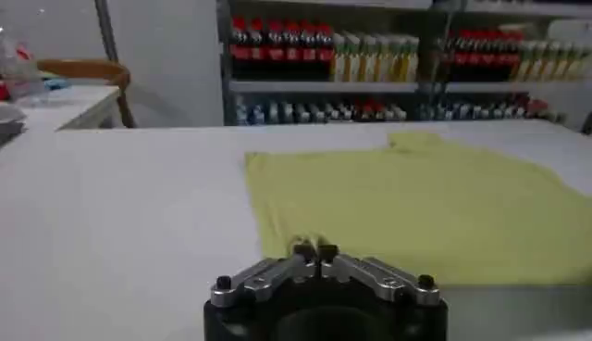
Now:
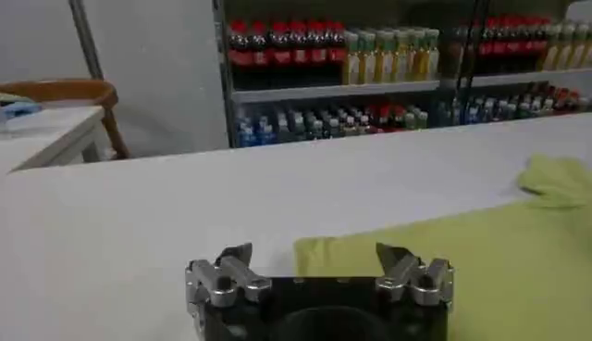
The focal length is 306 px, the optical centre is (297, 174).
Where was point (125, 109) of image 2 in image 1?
[138, 90]
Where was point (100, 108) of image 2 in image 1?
[117, 88]
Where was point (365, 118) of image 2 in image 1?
[349, 113]
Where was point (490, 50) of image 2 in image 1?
[466, 60]
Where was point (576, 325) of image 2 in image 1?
[379, 231]
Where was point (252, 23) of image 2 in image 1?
[251, 21]
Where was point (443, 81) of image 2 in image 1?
[421, 85]
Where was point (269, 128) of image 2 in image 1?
[261, 116]
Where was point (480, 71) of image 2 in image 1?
[456, 79]
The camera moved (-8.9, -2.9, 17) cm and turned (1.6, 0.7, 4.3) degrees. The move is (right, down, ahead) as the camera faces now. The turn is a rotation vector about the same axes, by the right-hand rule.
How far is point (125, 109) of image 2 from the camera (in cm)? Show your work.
Same point in image 1: (138, 90)
Lens distortion: small
With the camera's turn undone = (138, 90) rotated by (-1.6, -0.7, -4.3) degrees = (129, 111)
Parallax in x = 129 − 125 = 4 px, too small to triangulate
Depth by eye ≈ 163.8 cm
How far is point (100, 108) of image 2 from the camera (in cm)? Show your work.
Same point in image 1: (117, 88)
Lens distortion: small
With the camera's turn undone = (117, 88) rotated by (-1.6, -0.7, -4.3) degrees = (108, 110)
Parallax in x = 108 − 100 = 8 px, too small to triangulate
Depth by eye ≈ 74.9 cm
